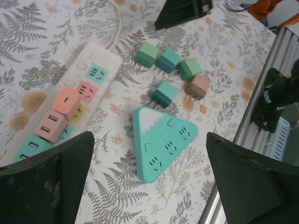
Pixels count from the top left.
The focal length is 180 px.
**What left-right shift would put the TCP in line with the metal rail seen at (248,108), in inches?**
10.2 in right

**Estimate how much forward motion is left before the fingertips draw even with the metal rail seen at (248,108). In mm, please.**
about 233 mm

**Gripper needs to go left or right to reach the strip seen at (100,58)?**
left

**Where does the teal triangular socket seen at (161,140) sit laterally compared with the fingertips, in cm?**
2.3 cm right

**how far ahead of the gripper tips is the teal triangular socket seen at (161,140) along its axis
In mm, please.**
about 96 mm

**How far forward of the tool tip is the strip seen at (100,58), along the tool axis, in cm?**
about 22.7 cm

